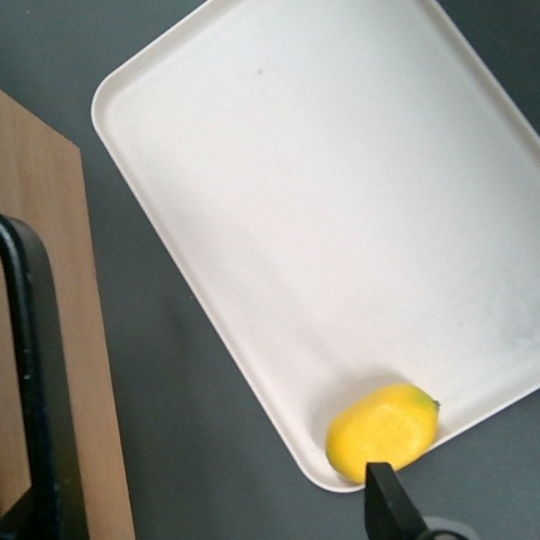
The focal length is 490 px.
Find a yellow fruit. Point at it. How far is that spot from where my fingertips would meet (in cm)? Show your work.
Where the fingertips would meet: at (216, 471), depth ≈ 15.5 cm
Yellow fruit: at (388, 426), depth ≈ 31.9 cm
Ahead = object depth - fingertip depth = 31.9 - 15.5 = 16.4 cm
Right of the fingertips ≈ 10.2 cm
Down from the fingertips ≈ 2.7 cm
Total distance = sqrt(ahead^2 + right^2 + down^2) = sqrt(16.4^2 + 10.2^2 + 2.7^2) = 19.5 cm
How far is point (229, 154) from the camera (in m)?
0.39
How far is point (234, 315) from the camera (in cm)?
38.4
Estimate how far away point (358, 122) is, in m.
0.37
